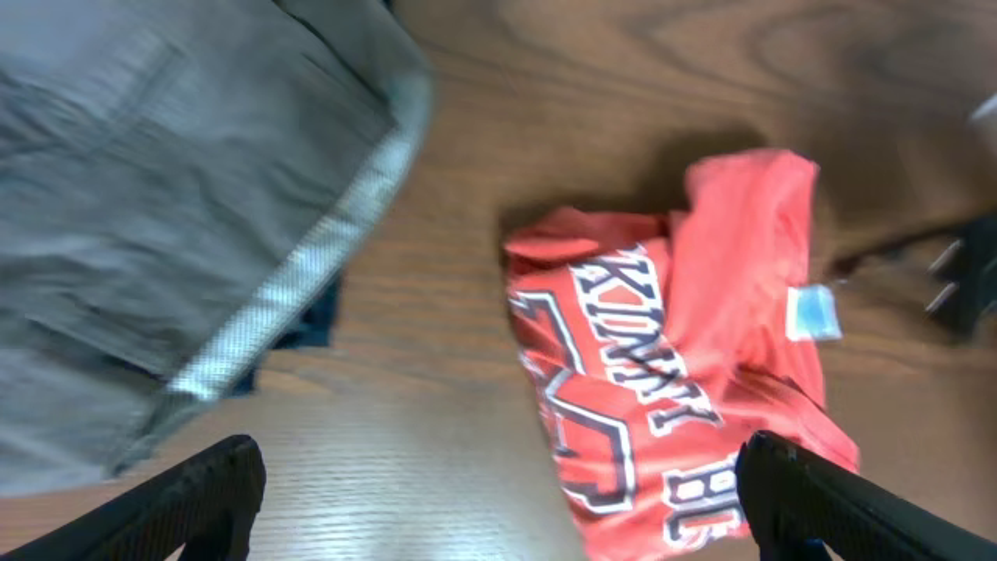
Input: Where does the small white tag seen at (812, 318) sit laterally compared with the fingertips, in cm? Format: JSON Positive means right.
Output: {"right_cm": 20.4}
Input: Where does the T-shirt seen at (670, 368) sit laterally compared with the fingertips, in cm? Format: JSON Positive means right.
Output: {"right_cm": 9.8}
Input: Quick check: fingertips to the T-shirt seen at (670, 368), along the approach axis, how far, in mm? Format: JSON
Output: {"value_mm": 172}
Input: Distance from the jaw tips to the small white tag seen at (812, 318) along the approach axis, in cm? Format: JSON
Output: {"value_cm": 21.6}
